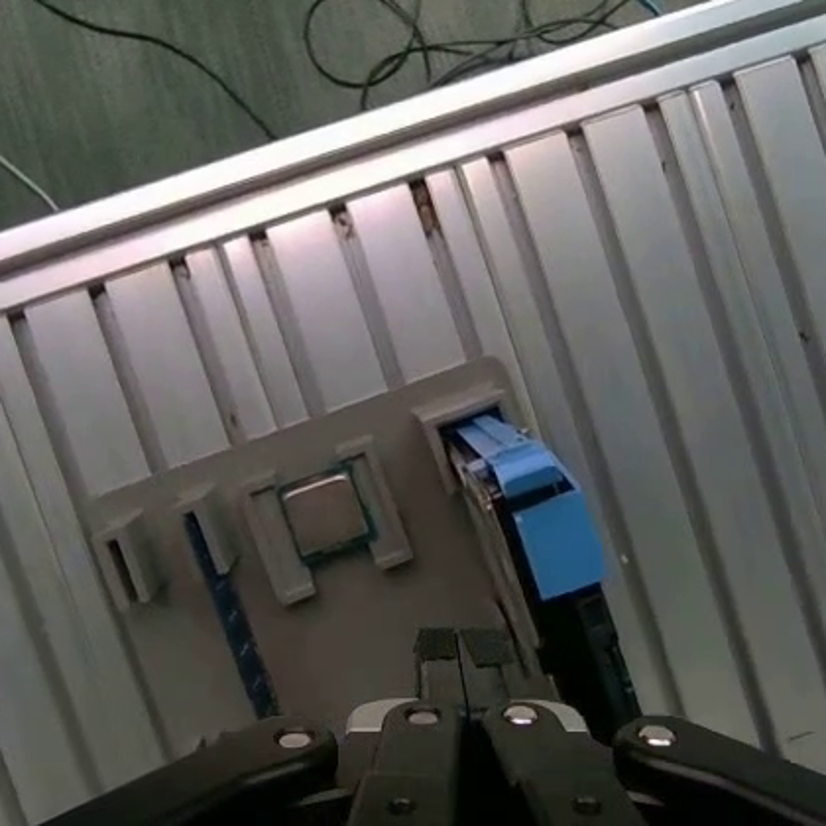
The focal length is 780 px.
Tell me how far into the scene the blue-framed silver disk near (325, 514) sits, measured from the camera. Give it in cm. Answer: 35.3 cm
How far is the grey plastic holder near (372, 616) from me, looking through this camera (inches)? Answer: 14.5 in
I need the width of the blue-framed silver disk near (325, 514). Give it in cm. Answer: 3.5 cm
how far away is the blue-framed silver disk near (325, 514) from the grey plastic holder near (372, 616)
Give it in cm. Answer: 5.7 cm
